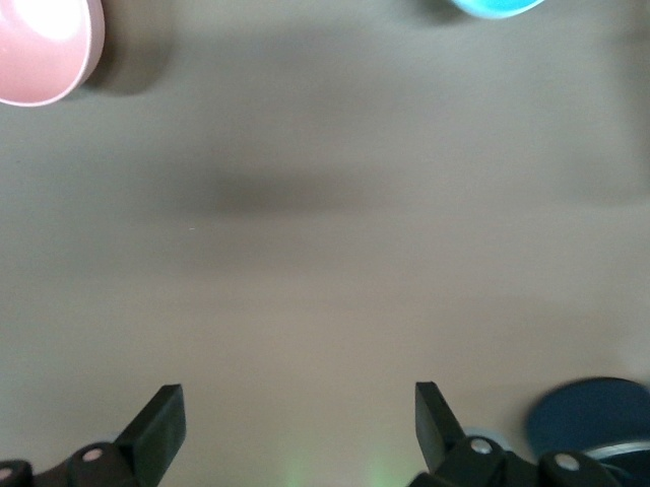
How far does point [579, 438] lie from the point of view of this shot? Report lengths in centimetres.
41.6 cm

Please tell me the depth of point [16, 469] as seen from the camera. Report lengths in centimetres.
9.7 cm

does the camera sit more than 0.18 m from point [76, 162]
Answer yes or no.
Yes

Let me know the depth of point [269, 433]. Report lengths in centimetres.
56.1 cm

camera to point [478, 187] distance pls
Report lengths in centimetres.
36.6 cm

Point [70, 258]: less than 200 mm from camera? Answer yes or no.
No

